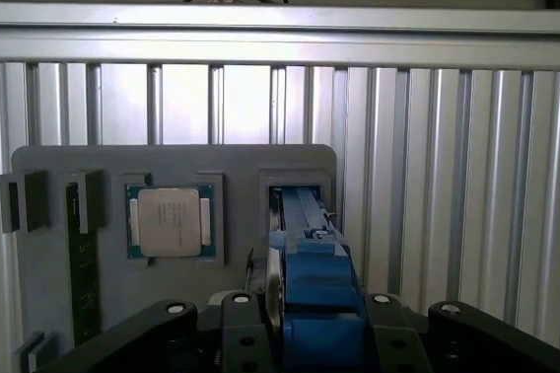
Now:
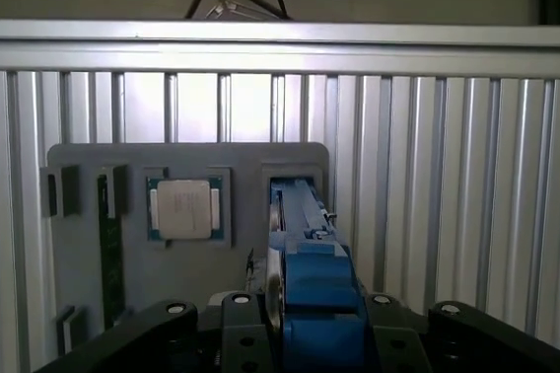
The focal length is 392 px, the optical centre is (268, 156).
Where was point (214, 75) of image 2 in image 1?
[205, 67]
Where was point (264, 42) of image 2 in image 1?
[262, 29]
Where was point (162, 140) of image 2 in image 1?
[144, 142]
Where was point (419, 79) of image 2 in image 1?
[440, 71]
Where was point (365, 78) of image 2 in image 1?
[378, 70]
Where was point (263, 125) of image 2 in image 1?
[261, 125]
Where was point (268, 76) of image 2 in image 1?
[267, 68]
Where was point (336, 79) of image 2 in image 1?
[345, 72]
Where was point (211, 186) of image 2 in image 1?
[200, 196]
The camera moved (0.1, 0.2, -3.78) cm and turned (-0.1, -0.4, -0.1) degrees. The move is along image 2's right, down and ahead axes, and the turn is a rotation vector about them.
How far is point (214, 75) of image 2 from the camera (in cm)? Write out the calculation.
Match in image 1: (205, 67)
Lens distortion: small
Corrected for the turn = (205, 67) rotated by (0.1, 0.4, 0.1) degrees = (208, 66)
Parallax in y = 66 − 75 = -9 px, too small to triangulate
Depth ≈ 28.4 cm
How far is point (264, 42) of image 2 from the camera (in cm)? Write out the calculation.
Match in image 1: (262, 29)
Lens distortion: small
Corrected for the turn = (262, 29) rotated by (0.1, 0.4, 0.1) degrees = (265, 28)
Parallax in y = 28 − 42 = -14 px
Pixels from centre = 28 − 156 = -128 px
Depth = (focal length × move down − pixels from centre × move ahead) ÷ parallax = (392 × 0.2 − (-128) × (-3.78)) ÷ (-14) = (78.4 − 483.84) ÷ (-14) = -405.44 ÷ (-14) = 29.0 cm
